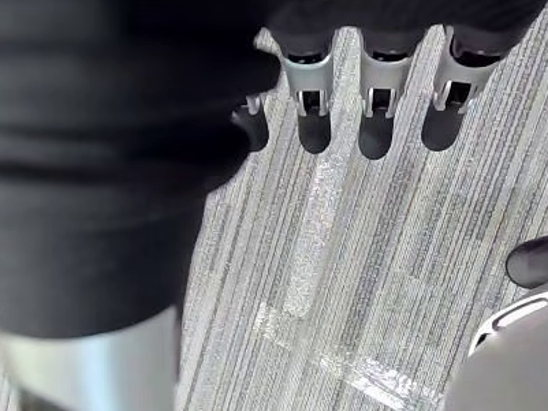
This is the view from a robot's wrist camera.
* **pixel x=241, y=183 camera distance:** 73 cm.
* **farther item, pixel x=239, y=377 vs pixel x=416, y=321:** Pixel x=239, y=377.
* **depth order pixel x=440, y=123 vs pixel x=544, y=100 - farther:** Pixel x=544, y=100.
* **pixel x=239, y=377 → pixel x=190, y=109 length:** 77 cm.
